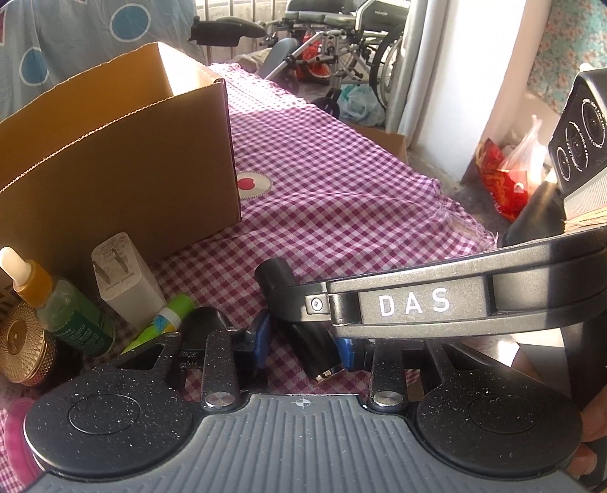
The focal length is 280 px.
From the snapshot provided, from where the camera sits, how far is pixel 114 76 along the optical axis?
209 mm

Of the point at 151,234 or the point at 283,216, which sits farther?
the point at 283,216

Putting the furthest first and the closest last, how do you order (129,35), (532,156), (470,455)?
(129,35), (532,156), (470,455)

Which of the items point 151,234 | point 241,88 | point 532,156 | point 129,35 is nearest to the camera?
point 151,234

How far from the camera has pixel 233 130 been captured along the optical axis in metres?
0.28

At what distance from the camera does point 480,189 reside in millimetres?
956

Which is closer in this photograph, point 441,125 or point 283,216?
point 283,216

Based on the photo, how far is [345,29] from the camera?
0.83 metres

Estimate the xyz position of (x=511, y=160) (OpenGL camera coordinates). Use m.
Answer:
(0.776, 0.335, -0.826)

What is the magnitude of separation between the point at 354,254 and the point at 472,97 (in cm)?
94.9

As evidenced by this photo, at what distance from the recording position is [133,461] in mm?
35

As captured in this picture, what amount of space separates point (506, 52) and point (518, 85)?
10.88 inches

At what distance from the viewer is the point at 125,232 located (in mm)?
141

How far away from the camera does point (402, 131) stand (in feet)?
3.45

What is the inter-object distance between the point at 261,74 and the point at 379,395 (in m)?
1.10

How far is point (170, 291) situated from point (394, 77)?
44.93 inches

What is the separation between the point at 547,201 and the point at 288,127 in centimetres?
40.0

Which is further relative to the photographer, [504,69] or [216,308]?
[504,69]

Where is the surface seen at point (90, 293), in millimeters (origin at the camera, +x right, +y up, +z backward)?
(-149, -30, -157)

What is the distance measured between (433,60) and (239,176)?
96.0 centimetres

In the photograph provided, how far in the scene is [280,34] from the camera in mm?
1110

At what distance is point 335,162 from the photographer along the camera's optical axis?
256 millimetres

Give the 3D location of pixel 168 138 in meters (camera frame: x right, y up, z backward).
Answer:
(-0.069, 0.056, -0.124)
